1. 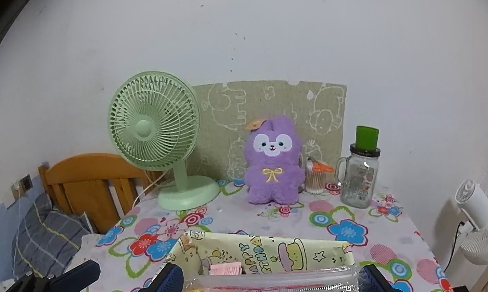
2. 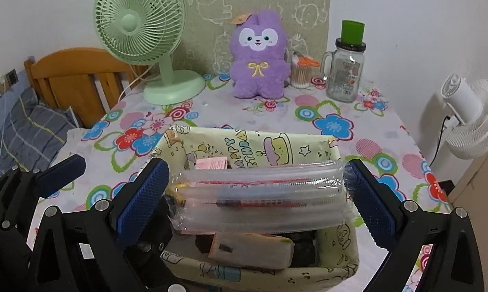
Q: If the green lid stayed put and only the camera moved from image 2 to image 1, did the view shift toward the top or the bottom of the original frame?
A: The top.
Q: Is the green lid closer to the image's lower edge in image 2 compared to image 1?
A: No.
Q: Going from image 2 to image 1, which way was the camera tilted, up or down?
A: Up.
